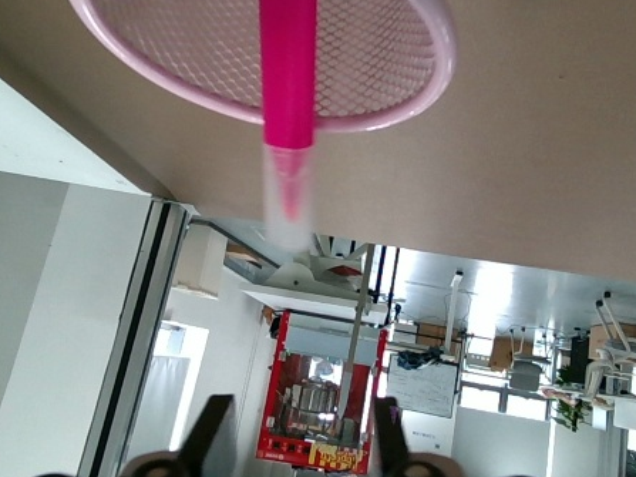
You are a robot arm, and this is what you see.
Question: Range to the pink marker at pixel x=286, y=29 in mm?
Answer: about 127 millimeters

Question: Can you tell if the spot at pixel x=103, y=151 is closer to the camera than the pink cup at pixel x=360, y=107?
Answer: nope

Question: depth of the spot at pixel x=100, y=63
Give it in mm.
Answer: about 370 millimeters

